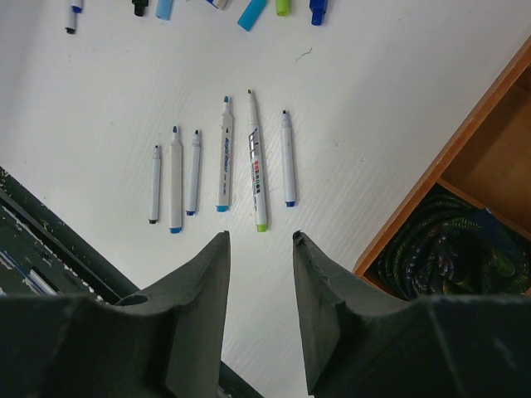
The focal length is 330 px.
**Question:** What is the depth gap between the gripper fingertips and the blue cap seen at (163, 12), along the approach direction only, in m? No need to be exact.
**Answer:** 0.27

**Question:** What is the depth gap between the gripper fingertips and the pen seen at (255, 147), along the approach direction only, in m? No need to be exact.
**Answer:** 0.15

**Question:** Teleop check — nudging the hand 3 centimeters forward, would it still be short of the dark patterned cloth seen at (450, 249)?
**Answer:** no

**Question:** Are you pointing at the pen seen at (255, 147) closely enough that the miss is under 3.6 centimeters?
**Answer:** no

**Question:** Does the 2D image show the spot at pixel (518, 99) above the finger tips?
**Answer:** yes

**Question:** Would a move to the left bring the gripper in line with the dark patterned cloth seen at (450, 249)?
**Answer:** no

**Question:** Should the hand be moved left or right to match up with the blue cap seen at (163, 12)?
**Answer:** left

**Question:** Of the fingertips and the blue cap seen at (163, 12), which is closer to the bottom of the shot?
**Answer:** the fingertips

